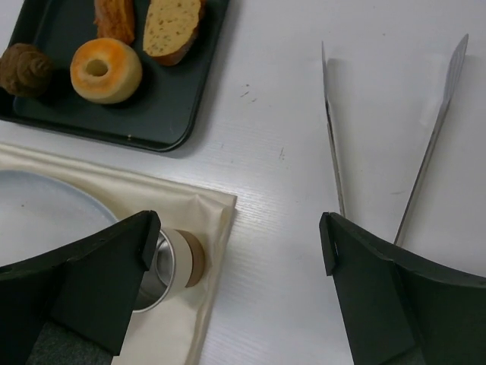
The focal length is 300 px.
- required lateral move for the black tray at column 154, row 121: Left.
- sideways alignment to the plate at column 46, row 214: 26.1 cm left.
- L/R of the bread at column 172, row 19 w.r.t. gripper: Left.
